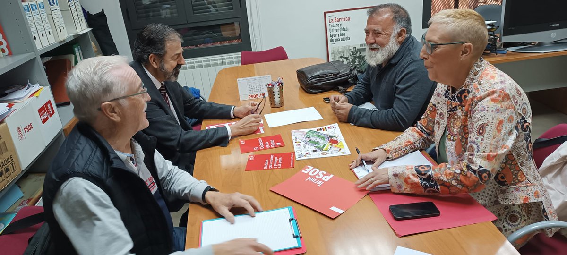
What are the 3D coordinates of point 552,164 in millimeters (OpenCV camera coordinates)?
(1022, 139, 1369)

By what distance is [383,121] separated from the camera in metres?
1.83

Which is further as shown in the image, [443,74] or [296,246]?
[443,74]

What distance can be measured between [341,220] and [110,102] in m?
0.85

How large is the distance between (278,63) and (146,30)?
5.16ft

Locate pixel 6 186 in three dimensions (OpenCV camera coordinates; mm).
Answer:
(-1433, 307, 1864)

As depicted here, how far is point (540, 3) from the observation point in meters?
3.12

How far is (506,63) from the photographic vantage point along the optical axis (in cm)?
340

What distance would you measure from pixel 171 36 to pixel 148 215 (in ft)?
3.66

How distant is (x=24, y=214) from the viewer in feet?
4.78

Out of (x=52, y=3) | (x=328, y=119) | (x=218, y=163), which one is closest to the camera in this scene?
(x=218, y=163)

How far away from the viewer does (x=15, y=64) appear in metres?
2.05

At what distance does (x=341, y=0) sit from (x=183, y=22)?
1792 mm

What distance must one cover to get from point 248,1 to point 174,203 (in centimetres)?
295

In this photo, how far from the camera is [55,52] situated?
125 inches

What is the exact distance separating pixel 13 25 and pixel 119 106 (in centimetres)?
163

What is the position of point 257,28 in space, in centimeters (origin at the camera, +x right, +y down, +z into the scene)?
(-29, -114, 412)

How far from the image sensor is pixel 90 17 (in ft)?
11.7

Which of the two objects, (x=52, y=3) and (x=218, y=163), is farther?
(x=52, y=3)

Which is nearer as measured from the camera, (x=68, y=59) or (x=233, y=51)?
(x=68, y=59)

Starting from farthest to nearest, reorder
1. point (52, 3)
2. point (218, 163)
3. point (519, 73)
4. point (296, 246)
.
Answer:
point (519, 73), point (52, 3), point (218, 163), point (296, 246)

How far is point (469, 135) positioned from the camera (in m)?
1.24

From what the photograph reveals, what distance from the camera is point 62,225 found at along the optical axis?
3.32 feet
